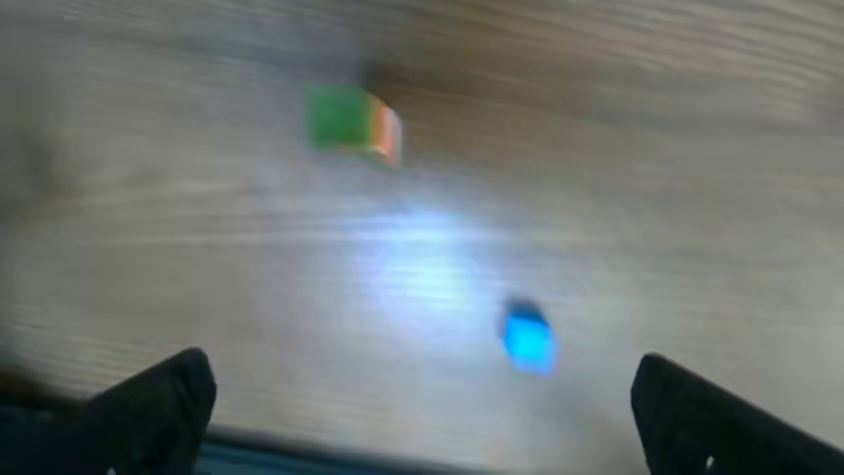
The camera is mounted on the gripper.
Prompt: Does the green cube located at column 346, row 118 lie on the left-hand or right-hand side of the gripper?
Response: Left

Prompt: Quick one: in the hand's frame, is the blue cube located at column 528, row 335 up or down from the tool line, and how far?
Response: Down 128 millimetres

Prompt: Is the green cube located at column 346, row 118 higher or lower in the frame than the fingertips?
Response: Higher

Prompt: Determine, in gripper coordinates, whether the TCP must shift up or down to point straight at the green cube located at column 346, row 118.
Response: Up

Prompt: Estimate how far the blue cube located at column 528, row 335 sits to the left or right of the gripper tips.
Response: Right 73 millimetres

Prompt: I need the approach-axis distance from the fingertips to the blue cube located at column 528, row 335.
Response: 165 millimetres

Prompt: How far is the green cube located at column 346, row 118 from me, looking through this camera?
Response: 219 millimetres

